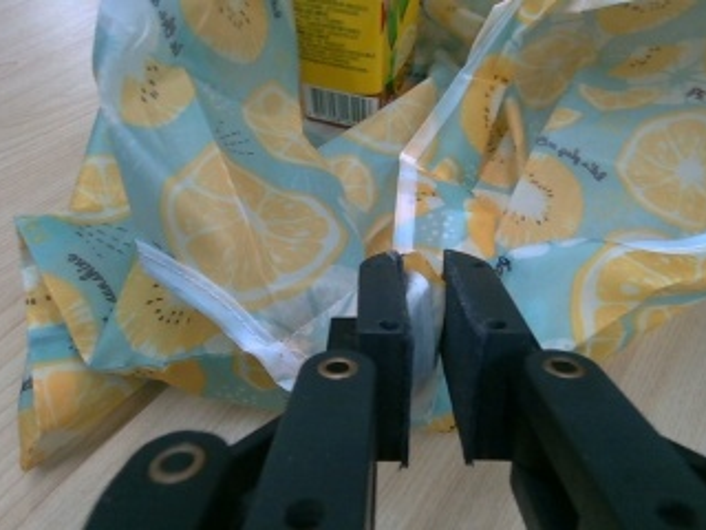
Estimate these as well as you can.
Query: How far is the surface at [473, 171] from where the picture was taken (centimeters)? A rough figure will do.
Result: The camera is 19 cm from the surface at [473, 171].
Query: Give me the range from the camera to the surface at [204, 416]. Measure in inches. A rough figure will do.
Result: Approximately 7 in.
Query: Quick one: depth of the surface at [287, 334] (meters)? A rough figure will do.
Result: Roughly 0.11 m.
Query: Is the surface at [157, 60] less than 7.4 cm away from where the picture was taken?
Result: no
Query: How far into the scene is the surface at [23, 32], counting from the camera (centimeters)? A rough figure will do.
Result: The surface at [23, 32] sits about 31 cm away.
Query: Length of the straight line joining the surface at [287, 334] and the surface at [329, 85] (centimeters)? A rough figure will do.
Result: About 16 cm, straight-line.
